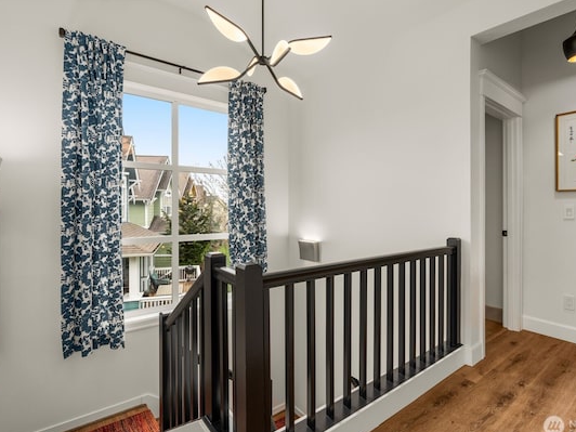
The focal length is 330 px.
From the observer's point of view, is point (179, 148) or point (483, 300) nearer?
point (483, 300)

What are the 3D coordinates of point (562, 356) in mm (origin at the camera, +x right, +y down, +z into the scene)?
(2070, 1060, 2457)

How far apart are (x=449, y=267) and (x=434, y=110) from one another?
1.21 m

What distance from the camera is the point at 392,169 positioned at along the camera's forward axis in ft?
9.47

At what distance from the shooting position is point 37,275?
2.47 meters

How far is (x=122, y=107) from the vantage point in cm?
284

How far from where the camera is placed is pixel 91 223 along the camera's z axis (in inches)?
101

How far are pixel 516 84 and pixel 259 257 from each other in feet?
9.72

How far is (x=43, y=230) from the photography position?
8.16 ft

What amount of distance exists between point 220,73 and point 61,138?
1.39 metres

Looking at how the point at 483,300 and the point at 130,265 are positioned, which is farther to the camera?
the point at 130,265

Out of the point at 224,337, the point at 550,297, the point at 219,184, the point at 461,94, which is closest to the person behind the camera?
the point at 224,337

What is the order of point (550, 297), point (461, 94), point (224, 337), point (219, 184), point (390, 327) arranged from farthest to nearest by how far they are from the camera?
point (219, 184) → point (550, 297) → point (461, 94) → point (390, 327) → point (224, 337)

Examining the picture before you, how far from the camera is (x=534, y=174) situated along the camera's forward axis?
115 inches

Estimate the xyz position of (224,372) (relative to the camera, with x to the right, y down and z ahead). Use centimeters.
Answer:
(-30, 74, 158)

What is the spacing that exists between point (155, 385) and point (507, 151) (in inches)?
151

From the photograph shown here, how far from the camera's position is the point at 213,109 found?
11.7ft

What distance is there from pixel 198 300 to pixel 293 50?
1523mm

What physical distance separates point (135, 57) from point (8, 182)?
139 centimetres

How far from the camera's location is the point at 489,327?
313cm

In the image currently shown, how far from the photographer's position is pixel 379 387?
1.91m

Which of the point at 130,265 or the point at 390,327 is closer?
the point at 390,327

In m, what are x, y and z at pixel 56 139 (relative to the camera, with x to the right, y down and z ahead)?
(-1.73, -0.58, 2.52)
